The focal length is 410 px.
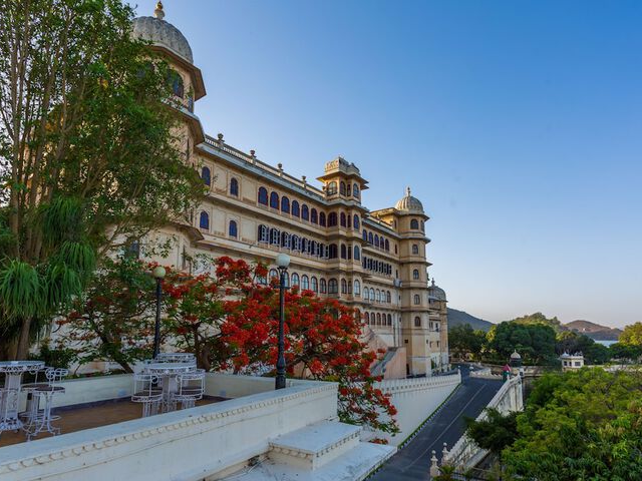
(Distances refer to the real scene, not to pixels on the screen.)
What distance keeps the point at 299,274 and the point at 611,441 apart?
70.5 feet

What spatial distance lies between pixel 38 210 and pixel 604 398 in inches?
708

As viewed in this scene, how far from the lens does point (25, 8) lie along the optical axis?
7.87 metres

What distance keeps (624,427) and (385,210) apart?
3608 centimetres

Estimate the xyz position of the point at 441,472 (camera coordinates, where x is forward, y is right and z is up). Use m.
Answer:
(16.19, 4.71, -9.06)

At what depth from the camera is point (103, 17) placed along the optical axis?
8719 mm

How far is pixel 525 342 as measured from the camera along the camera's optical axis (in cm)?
5825

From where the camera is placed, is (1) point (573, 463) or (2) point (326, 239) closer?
(1) point (573, 463)

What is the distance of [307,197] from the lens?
3044 cm

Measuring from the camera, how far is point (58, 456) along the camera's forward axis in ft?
12.8

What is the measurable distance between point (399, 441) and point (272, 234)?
583 inches

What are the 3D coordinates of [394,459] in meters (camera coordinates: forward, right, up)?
(22.51, 4.00, -11.90)

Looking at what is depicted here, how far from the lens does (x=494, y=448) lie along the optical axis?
60.9ft

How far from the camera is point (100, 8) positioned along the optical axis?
8354 mm

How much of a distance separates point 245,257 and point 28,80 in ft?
55.6

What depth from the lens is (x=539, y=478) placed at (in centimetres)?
941

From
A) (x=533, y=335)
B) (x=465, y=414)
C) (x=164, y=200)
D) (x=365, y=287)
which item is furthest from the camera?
(x=533, y=335)

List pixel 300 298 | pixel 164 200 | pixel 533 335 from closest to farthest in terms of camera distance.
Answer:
pixel 164 200 → pixel 300 298 → pixel 533 335

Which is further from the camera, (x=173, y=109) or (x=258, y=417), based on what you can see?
(x=173, y=109)

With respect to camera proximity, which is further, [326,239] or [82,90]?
[326,239]

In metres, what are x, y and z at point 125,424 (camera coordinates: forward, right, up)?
(4.79, -2.28, -2.15)

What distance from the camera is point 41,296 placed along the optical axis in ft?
20.5

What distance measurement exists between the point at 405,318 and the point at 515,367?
1569 centimetres
